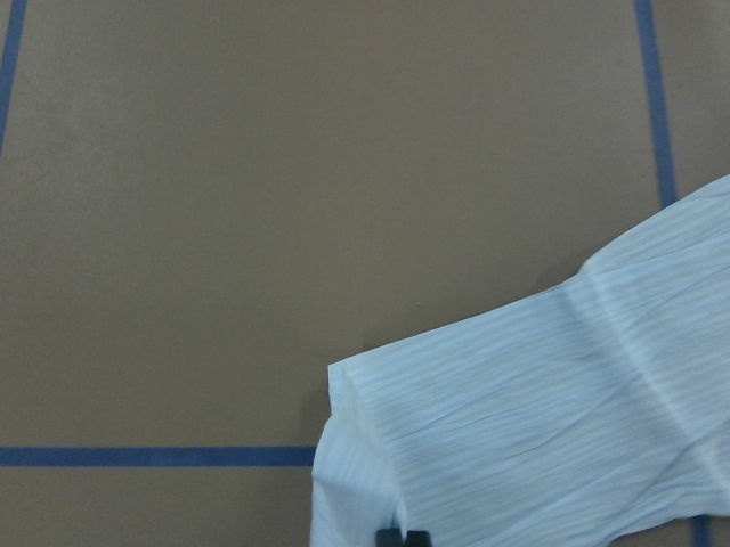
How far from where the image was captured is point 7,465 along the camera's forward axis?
26.5cm

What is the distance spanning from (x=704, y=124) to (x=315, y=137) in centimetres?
21.8

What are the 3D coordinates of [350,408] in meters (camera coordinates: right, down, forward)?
(-0.007, 0.064, 0.259)

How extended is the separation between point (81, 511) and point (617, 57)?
0.38 metres

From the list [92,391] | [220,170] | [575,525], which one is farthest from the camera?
[220,170]

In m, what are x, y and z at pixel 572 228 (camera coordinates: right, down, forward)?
(0.111, -0.026, 0.285)

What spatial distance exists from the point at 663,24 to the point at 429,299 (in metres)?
0.22

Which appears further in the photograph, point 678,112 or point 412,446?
point 678,112

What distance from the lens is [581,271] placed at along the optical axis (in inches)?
10.93

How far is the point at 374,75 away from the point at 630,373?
0.698ft

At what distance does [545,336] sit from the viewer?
26.8cm

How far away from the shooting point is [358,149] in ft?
0.98

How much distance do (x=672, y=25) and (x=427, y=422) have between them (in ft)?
0.89

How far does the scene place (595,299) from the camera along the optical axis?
27.6 centimetres

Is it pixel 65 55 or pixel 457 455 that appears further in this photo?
pixel 65 55

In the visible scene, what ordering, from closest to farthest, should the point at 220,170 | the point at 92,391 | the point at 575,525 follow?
the point at 575,525 < the point at 92,391 < the point at 220,170

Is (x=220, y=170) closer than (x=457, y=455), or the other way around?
(x=457, y=455)

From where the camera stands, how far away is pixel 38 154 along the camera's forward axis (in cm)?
30.3

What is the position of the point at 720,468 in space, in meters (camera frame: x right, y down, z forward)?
(0.172, 0.093, 0.256)

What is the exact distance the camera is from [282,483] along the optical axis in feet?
0.85

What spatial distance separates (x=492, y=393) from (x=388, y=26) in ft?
0.72

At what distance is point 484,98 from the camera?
30.2 centimetres

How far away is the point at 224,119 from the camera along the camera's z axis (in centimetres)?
30.4
